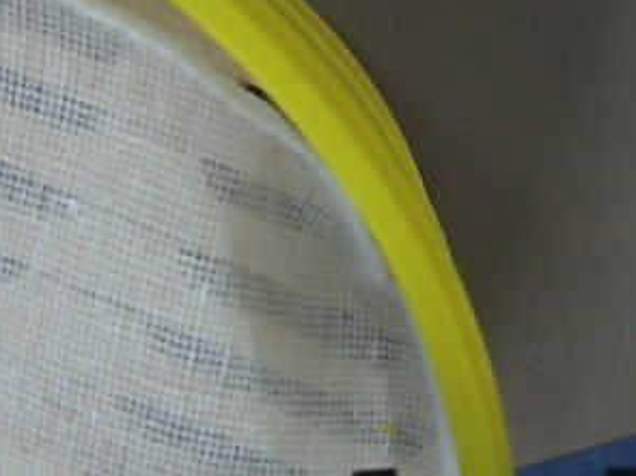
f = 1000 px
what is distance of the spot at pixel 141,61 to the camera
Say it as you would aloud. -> Fifteen centimetres
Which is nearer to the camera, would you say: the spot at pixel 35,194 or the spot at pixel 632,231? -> The spot at pixel 35,194
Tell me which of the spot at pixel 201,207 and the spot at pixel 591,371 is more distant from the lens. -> The spot at pixel 591,371
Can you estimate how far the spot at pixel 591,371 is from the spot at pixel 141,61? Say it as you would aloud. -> Fifteen centimetres
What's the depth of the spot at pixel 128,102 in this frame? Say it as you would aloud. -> Sixteen centimetres
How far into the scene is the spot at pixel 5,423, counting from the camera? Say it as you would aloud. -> Seventeen centimetres
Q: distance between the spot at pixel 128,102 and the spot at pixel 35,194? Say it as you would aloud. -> Two centimetres
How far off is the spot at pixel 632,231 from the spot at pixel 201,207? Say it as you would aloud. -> Thirteen centimetres
